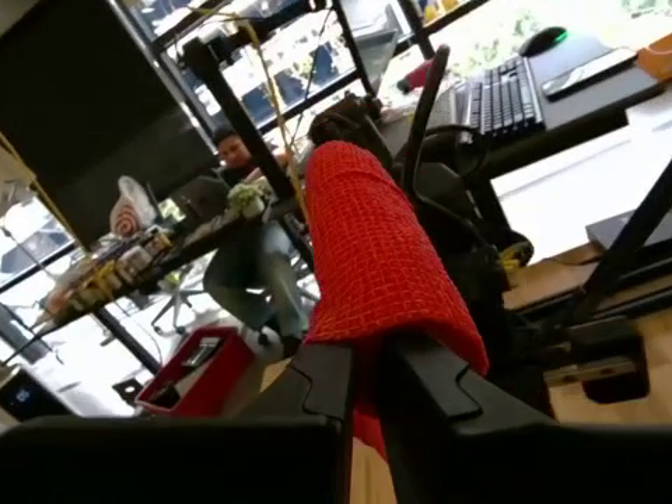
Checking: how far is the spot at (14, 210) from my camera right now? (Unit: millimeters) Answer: 3509 millimeters.
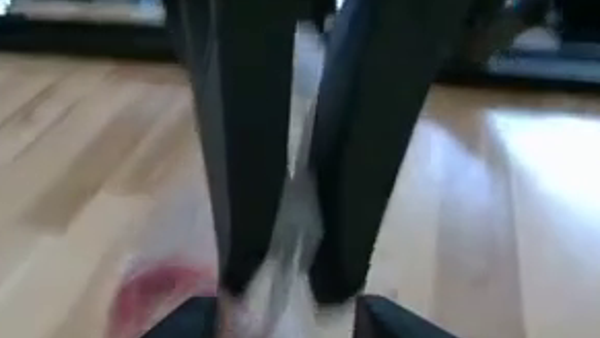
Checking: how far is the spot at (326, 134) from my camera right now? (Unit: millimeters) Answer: 99 millimeters.
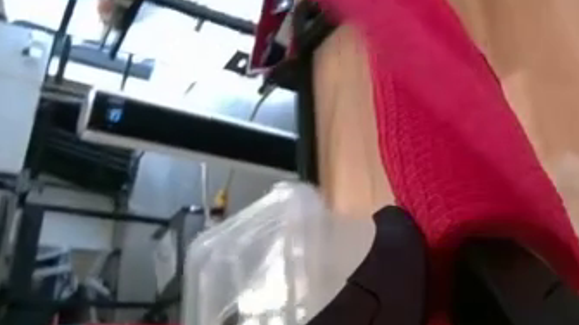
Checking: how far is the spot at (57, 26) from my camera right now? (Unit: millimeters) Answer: 4467 millimeters.
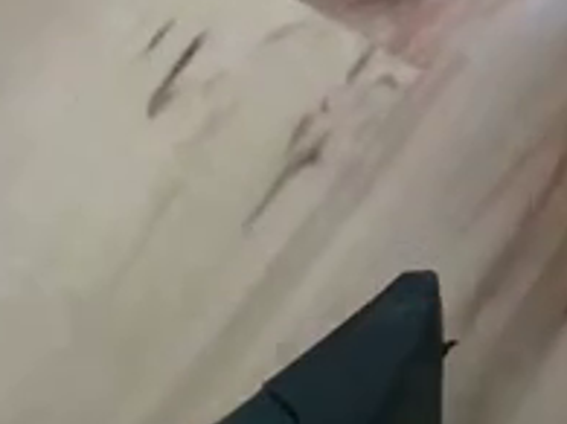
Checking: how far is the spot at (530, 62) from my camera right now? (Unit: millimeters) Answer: 138 millimeters.
